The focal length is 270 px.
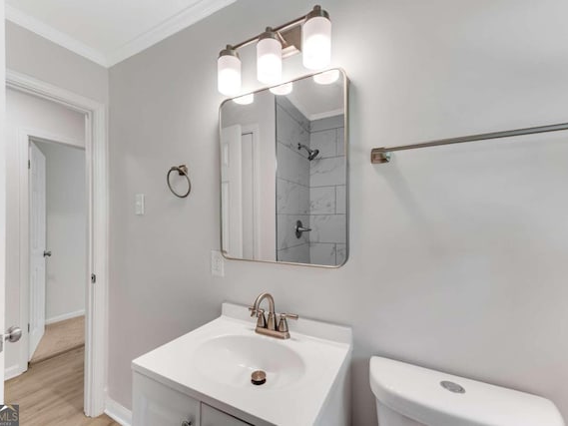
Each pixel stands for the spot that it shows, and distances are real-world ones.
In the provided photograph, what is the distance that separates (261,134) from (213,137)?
0.28m

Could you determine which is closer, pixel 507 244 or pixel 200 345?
pixel 507 244

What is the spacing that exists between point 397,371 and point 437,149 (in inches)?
28.4

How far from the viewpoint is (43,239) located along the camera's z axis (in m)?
2.91

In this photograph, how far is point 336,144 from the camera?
1.05 metres

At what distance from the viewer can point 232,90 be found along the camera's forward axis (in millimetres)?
1170

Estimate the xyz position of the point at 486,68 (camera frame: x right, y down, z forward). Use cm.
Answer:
(62, -44, 86)

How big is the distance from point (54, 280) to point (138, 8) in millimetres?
3319

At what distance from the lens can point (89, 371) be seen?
1.73m

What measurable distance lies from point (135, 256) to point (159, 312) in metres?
0.38

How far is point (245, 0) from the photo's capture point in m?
1.26

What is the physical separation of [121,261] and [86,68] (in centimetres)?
125

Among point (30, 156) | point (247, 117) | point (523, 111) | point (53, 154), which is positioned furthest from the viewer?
point (53, 154)

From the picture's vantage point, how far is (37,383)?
6.73ft

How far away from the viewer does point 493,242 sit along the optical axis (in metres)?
0.85

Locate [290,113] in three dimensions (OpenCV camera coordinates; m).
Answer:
(0.03, -0.42, 1.16)

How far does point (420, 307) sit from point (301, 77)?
0.97 meters

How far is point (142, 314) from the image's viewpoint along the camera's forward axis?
1622 millimetres

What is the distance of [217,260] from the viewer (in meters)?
1.34

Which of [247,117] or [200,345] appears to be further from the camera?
[247,117]

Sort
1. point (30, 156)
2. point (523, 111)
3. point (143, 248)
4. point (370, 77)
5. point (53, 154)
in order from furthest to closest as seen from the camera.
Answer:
point (53, 154) → point (30, 156) → point (143, 248) → point (370, 77) → point (523, 111)

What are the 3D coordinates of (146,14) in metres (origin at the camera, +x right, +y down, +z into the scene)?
(-0.73, -1.05, 1.42)
